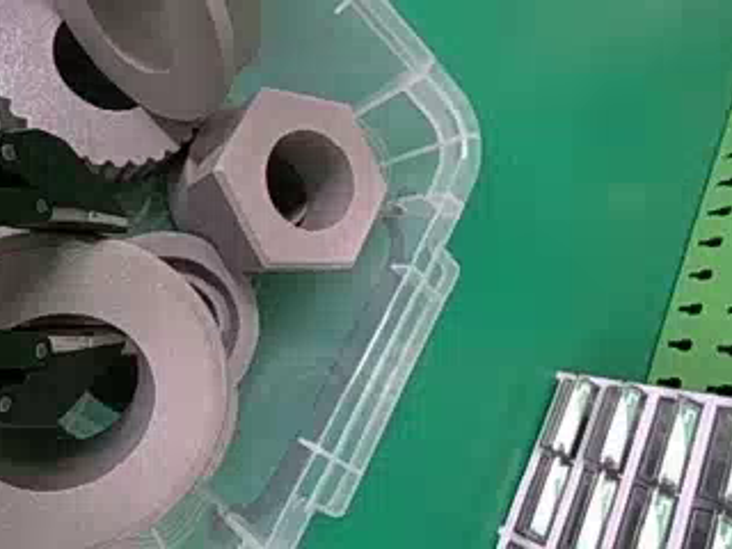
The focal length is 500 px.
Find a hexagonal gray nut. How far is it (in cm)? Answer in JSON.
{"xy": [252, 200], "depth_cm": 22.9}
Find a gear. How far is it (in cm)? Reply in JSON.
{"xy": [58, 97], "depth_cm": 23.3}
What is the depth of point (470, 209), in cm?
44.8
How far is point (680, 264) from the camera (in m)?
0.628
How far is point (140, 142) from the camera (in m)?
0.251
